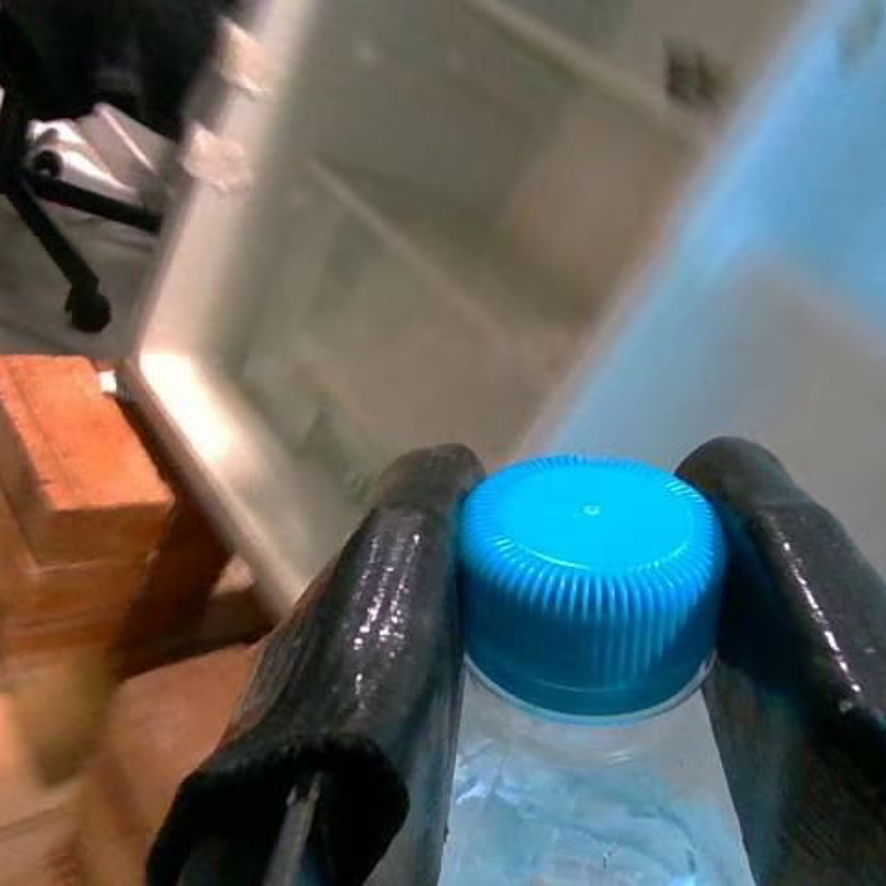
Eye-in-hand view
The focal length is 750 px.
The breadth of the blue cap is about 2.5 cm.
The 3D distance between the blue cap near (595,558) and the bottle near (586,774) comes to 2.4 cm.
